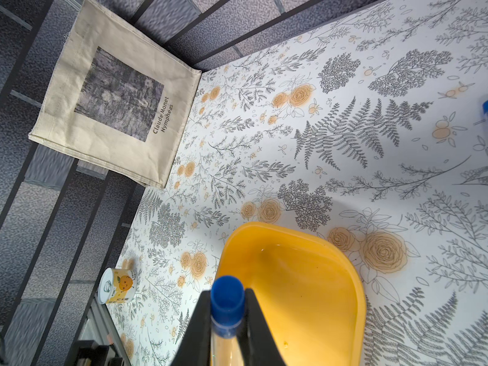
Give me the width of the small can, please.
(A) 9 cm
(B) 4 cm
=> A
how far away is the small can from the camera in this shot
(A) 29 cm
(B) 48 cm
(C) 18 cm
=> B
